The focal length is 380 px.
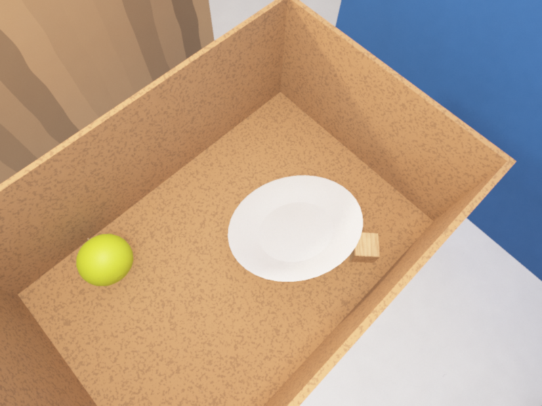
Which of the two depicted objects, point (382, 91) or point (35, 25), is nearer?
point (382, 91)

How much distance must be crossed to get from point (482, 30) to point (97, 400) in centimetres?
78.5

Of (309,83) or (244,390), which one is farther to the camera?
(309,83)

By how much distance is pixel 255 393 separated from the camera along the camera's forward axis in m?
0.559

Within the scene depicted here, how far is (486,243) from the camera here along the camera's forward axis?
66.2 cm

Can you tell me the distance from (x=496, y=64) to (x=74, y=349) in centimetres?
77.6

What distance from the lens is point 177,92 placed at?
1.775 ft

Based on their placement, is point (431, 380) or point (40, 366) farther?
point (431, 380)

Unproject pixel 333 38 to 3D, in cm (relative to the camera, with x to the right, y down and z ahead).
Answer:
(9.1, -24.0, 55.8)

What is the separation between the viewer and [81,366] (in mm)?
566

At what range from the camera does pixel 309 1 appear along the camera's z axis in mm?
2137

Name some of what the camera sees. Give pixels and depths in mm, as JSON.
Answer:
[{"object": "plate", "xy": [295, 228], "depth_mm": 629}, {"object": "block", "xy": [366, 248], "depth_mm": 608}]

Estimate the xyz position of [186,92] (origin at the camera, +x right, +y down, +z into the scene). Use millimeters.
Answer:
(-123, -161, 556)

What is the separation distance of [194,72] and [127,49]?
379 mm

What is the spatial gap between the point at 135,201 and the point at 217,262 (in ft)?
0.594

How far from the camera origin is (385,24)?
0.698 metres

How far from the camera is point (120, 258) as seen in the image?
56.6 centimetres

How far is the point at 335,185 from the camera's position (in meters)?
0.651
